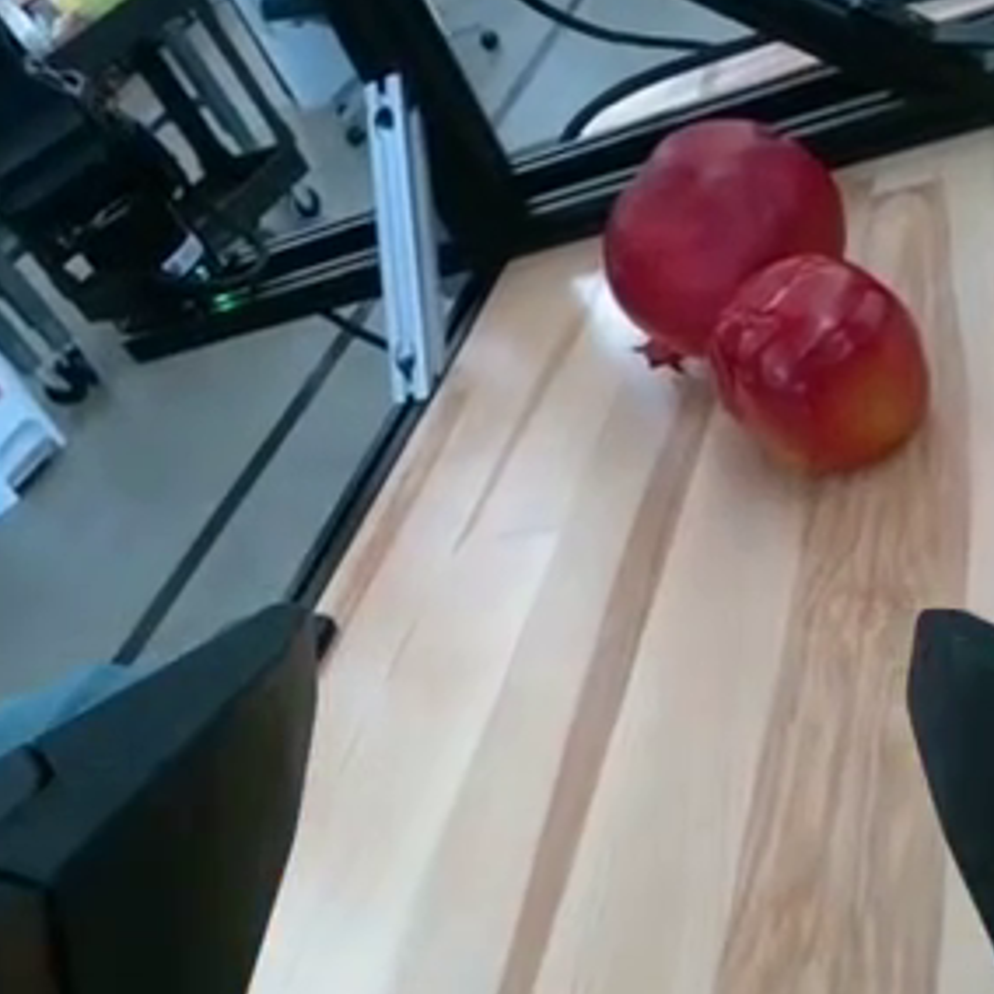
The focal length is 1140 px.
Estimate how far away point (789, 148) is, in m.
0.374
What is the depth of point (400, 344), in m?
0.512
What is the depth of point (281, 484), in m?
2.359
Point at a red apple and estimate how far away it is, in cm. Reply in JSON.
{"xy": [813, 344], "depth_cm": 32.1}
